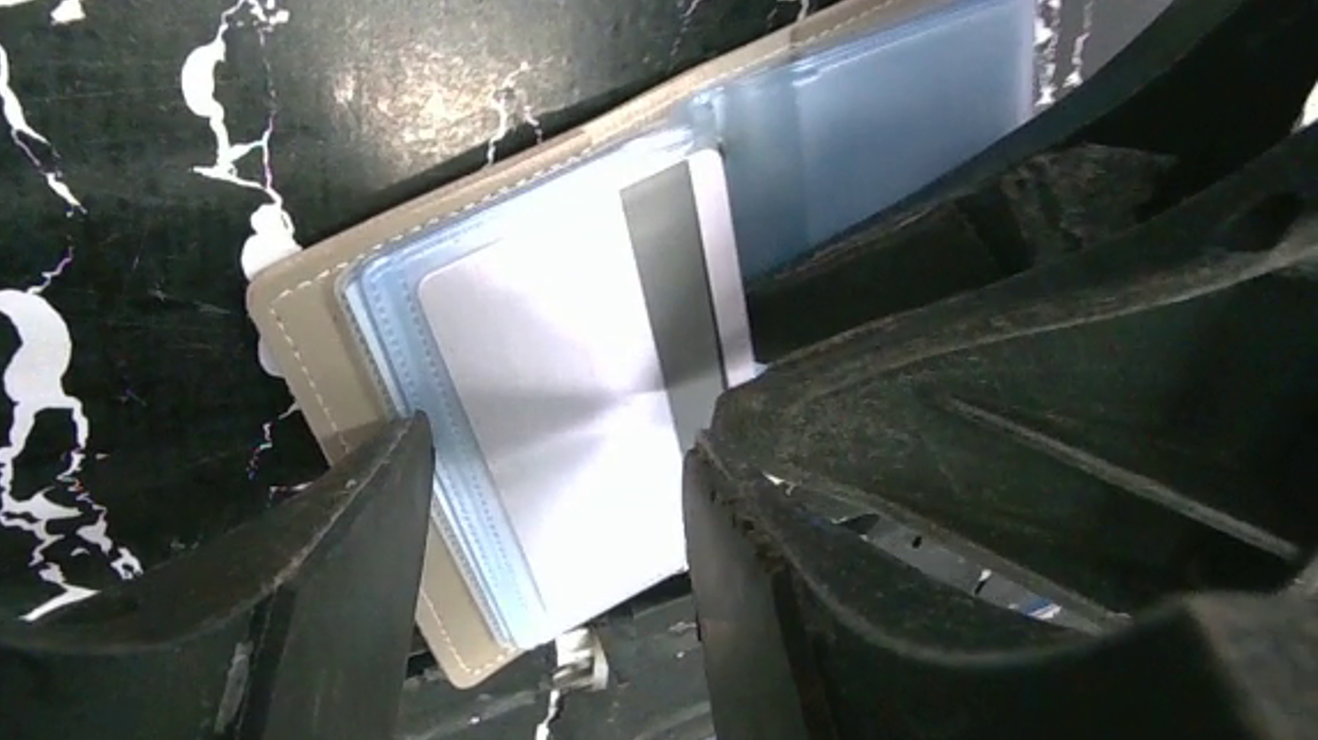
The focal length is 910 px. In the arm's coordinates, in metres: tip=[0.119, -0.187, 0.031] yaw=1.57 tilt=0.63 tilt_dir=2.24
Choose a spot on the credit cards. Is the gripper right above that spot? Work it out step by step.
Credit cards: at (549, 381)
Going straight down, the gripper lands at: (532, 421)
Error right in the picture ≈ 0.003 m
Error up in the picture ≈ 0.007 m
Picture right, in the arm's axes = (cos(yaw), sin(yaw)) = (cos(1.57), sin(1.57)) = (0.001, 1.000)
Picture up, in the arm's axes = (-sin(yaw), cos(yaw)) = (-1.000, 0.001)
Move = error right × picture right + error up × picture up = 0.003 × (0.001, 1.000) + 0.007 × (-1.000, 0.001) = (-0.007, 0.003) m
Target = tip + move = (0.119, -0.187) + (-0.007, 0.003) = (0.112, -0.184) m
Length of the move = √((-0.007)² + 0.003²) = 0.008 m
Lined up (within 0.02 m)? 0.008 < 0.02, so yes
